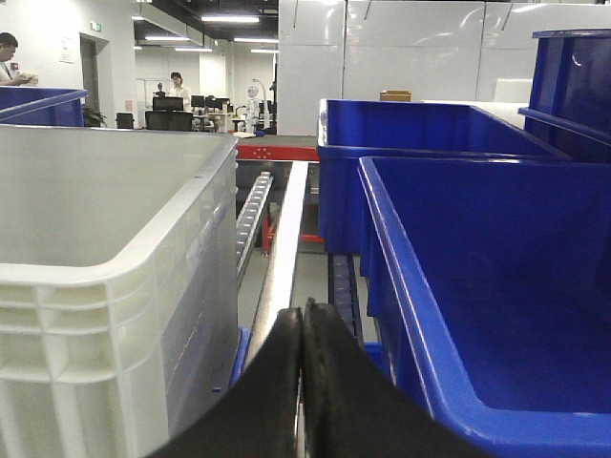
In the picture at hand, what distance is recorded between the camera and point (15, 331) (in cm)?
19.3

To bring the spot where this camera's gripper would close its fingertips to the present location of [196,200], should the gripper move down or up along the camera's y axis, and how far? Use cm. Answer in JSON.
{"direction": "up", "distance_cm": 3.7}

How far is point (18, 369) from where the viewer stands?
202 mm

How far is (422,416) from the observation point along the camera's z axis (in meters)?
0.076

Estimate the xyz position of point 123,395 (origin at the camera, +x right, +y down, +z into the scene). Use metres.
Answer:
(-0.081, 0.082, 0.213)

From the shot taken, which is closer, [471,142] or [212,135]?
[212,135]

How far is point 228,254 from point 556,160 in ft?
1.603

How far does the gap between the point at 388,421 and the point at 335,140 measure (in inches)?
37.79

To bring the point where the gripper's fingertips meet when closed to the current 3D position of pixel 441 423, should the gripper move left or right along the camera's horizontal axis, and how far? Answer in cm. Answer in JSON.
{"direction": "right", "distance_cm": 2.1}

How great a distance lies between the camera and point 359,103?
0.999 meters

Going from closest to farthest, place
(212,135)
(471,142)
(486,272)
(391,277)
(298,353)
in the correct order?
(298,353)
(391,277)
(212,135)
(486,272)
(471,142)

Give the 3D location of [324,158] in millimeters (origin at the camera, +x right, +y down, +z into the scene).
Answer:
(28, -77, 692)

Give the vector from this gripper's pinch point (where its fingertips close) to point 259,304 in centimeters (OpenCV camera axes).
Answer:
(-5.1, 7.4, 41.2)

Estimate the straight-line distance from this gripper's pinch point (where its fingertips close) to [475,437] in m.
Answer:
0.101

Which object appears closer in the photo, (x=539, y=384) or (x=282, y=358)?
(x=282, y=358)

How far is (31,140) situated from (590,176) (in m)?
0.630

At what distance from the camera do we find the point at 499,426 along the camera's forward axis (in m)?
0.182

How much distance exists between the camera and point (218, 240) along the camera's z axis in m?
0.371

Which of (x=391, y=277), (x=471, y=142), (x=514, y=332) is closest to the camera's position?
(x=391, y=277)

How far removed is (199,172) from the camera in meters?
0.337

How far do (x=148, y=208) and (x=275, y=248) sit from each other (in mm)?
249

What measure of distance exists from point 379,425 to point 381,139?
96.0 cm

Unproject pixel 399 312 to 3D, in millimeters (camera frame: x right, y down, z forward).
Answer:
(59, 63, 297)

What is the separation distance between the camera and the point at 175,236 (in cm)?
24.7

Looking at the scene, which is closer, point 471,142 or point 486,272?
point 486,272

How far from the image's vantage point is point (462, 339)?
0.519m

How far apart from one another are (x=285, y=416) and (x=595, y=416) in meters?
0.165
